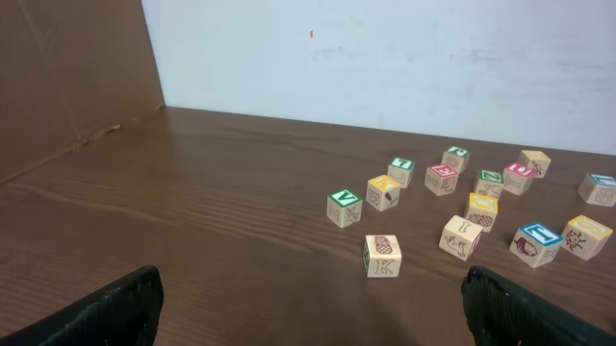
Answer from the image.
How far away from the fingertips is the tan cube at (587,234)? Round it.
14 inches

distance gripper fingertips→the block at (535,244)? Round it.
12 inches

